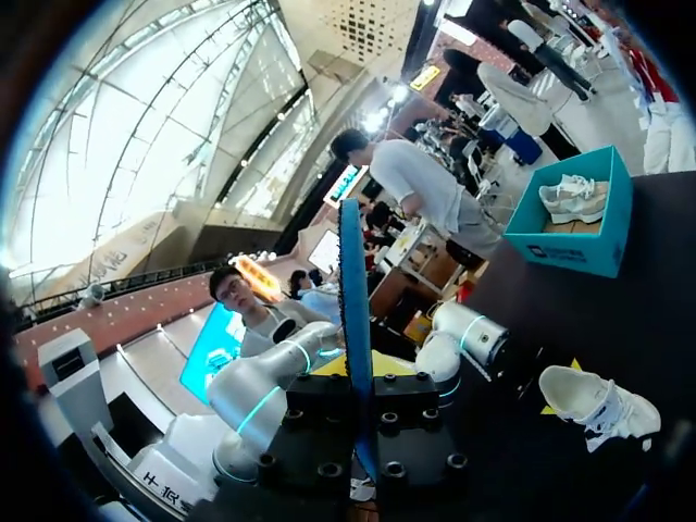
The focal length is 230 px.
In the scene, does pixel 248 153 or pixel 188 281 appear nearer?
pixel 188 281

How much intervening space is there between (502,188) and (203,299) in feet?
16.598

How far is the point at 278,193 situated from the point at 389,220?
13.661 feet

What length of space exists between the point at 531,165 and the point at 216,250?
691.3 centimetres

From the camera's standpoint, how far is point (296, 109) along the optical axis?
486.0cm

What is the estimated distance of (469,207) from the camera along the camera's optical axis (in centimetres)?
125.3

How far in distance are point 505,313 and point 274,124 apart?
6.129 metres

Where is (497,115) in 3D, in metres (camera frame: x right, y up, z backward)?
(1.657, 1.884, -2.017)

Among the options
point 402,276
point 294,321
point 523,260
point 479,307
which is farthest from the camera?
point 402,276

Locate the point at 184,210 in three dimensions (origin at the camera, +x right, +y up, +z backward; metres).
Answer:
(-3.862, 1.229, -3.697)

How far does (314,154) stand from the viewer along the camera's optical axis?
6.078 meters

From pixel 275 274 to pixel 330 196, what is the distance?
10.275ft

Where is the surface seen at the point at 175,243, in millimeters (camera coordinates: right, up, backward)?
(-4191, 545, -3805)

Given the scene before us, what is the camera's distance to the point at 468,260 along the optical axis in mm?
2203

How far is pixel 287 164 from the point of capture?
597.7cm

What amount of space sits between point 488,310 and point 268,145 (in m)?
6.106

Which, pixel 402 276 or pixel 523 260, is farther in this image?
pixel 402 276

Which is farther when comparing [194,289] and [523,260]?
[194,289]

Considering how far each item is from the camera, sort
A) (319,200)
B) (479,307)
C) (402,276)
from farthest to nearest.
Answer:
(319,200), (402,276), (479,307)

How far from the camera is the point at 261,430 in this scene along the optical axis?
10.25 inches

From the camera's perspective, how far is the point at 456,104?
13.079 feet

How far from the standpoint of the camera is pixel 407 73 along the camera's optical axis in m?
4.401

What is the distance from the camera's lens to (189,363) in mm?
1266
